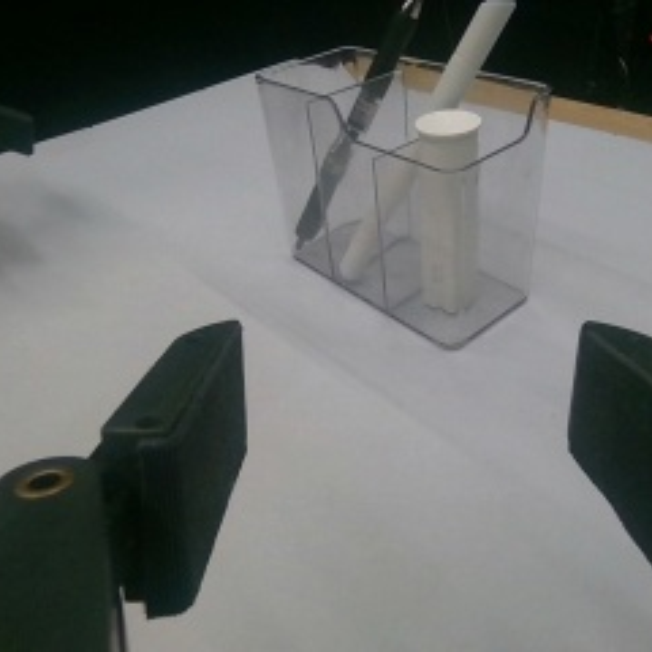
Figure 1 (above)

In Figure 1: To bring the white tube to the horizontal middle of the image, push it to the left.
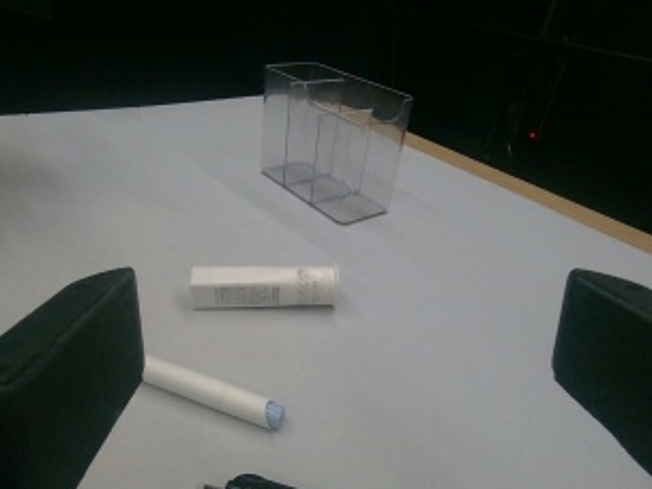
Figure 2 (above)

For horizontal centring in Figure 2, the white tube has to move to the right.
